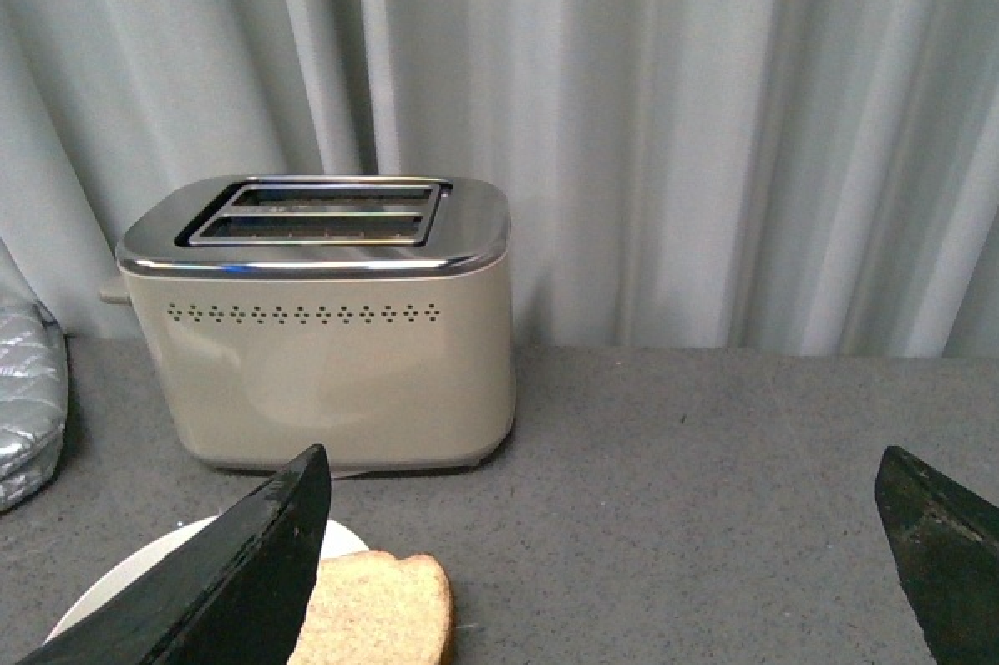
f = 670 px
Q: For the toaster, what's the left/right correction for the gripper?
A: 13.4 centimeters to the left
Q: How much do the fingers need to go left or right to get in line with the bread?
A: 9.2 centimeters to the left
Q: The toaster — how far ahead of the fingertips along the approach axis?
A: 27.6 centimeters
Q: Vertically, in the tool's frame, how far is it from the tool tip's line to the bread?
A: 24.9 centimeters down
